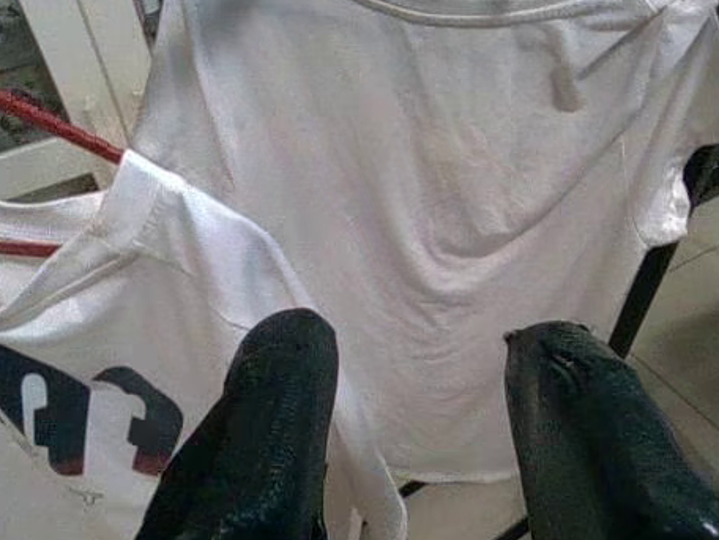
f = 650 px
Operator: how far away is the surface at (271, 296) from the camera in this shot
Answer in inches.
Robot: 11.6 in
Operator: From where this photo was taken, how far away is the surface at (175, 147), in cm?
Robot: 46.2 cm
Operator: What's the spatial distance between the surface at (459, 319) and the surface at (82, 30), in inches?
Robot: 22.6 in
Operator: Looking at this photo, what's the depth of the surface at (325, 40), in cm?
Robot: 41.8 cm
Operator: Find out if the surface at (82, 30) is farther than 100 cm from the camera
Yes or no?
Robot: no
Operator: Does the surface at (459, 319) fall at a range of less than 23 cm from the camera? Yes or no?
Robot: no
